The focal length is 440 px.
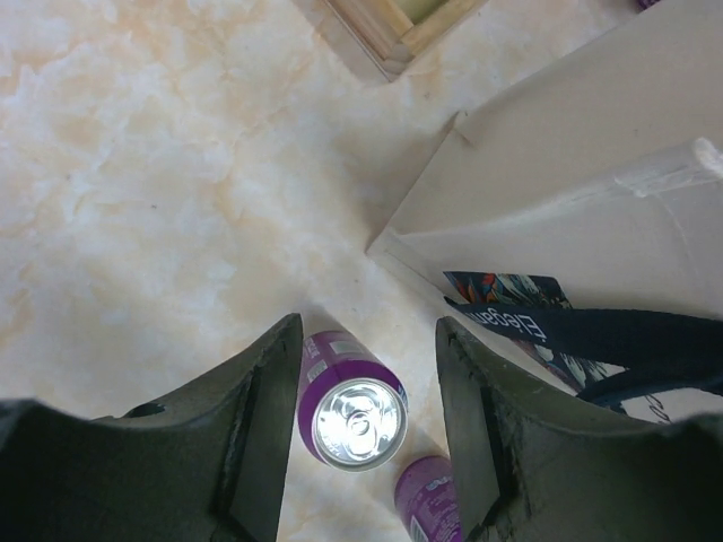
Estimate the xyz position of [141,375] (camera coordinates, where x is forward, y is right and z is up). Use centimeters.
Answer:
(32.1, -16.5, -7.6)

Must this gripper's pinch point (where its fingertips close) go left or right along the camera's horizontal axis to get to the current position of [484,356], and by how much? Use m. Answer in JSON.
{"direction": "right", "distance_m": 0.027}

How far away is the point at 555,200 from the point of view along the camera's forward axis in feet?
0.55

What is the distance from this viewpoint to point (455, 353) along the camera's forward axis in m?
0.12

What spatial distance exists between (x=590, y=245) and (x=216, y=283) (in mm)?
256

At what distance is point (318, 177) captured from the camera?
1.136 ft

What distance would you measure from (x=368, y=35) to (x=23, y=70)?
24.1 centimetres

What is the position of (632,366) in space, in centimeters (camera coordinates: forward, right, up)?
(18.2, 11.0, -4.0)

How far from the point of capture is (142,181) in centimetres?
31.7

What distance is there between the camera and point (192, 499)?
0.204 feet

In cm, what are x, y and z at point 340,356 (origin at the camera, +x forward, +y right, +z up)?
(26.6, -1.6, -5.1)

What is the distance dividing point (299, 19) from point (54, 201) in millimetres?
223

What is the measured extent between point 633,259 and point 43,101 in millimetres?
367

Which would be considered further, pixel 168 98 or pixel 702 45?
pixel 168 98

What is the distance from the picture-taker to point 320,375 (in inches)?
9.84

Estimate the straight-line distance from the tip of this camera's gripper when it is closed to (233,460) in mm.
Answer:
77

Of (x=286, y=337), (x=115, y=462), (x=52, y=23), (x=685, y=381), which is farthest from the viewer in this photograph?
(x=52, y=23)

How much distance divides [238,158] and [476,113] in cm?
19.0

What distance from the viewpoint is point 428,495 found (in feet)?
1.05

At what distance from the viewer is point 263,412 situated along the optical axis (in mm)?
97

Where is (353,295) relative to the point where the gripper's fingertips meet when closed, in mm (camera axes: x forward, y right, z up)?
(207, -12, 0)

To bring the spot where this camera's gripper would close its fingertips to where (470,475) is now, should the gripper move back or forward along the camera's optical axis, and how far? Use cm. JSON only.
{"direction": "back", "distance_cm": 5.0}

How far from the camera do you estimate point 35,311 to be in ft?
0.99

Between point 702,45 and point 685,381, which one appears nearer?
point 685,381

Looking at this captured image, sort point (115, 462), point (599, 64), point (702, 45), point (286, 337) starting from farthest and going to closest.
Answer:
point (599, 64)
point (702, 45)
point (286, 337)
point (115, 462)

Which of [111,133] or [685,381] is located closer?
[685,381]

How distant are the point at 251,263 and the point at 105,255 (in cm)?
10.1
